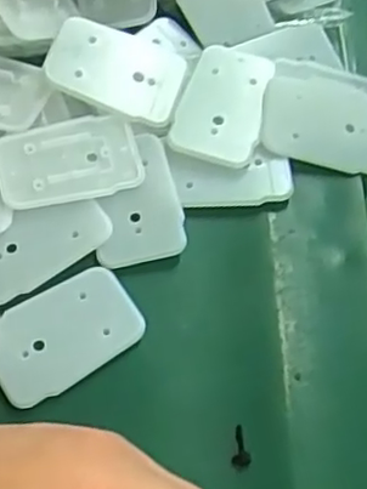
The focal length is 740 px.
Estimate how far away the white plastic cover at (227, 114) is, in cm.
36.9
